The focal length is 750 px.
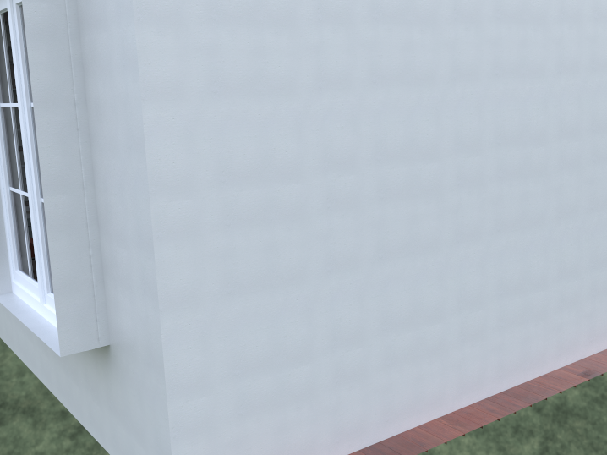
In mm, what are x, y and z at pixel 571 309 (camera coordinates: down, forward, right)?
(548, 5089, 1802)

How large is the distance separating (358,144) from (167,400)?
1.57 meters

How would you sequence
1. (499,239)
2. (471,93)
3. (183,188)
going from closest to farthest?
(183,188) → (471,93) → (499,239)

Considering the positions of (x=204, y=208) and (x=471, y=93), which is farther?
(x=471, y=93)

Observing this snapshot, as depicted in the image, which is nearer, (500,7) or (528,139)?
(500,7)

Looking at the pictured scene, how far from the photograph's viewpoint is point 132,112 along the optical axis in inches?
128

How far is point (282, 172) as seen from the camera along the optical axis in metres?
3.62

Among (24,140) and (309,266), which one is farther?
(24,140)

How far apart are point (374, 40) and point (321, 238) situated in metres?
1.06

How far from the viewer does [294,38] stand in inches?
140

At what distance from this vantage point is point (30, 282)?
15.5 ft

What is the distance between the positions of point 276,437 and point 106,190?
150 centimetres

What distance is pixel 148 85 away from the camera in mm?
3165

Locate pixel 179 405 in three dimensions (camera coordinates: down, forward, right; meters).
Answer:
(0.81, 3.46, -0.57)

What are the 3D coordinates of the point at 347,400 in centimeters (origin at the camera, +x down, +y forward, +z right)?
(92, 404, 23)

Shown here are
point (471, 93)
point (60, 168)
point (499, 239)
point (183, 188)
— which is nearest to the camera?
point (183, 188)

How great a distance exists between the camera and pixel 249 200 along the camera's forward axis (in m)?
3.53

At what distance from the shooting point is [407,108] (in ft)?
13.2

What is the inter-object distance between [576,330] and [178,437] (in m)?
2.97

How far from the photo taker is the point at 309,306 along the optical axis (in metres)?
3.82

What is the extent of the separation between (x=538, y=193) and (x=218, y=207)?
7.48 ft

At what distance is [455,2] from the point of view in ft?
13.5

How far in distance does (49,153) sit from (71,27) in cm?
63
